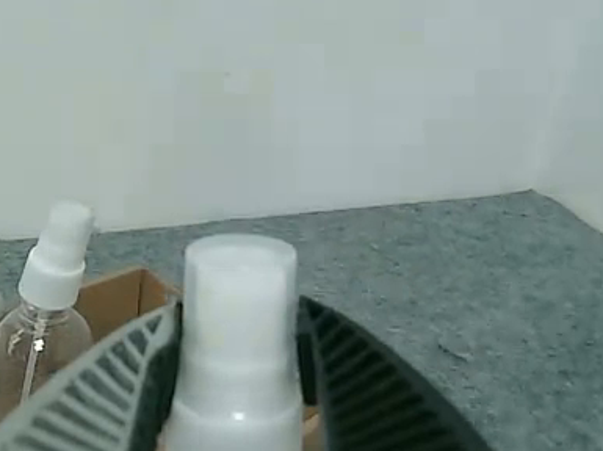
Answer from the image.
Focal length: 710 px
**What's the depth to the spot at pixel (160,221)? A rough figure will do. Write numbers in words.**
six hundred ninety-three millimetres

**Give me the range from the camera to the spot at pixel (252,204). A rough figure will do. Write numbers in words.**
seven hundred forty-six millimetres

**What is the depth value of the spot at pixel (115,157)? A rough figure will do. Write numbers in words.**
six hundred forty-six millimetres

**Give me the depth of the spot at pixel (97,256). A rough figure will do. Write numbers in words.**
six hundred twenty-six millimetres

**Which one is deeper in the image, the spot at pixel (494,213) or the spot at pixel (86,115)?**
the spot at pixel (494,213)

